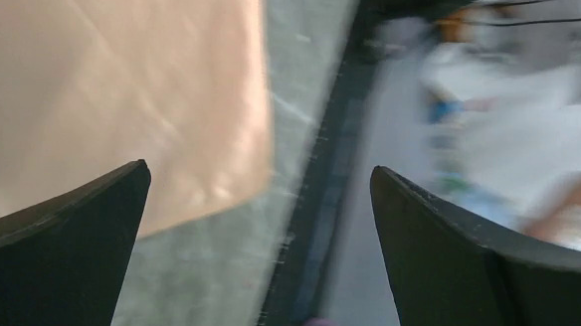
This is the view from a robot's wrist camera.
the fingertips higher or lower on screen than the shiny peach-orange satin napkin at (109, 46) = lower
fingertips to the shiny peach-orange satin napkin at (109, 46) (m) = 0.160
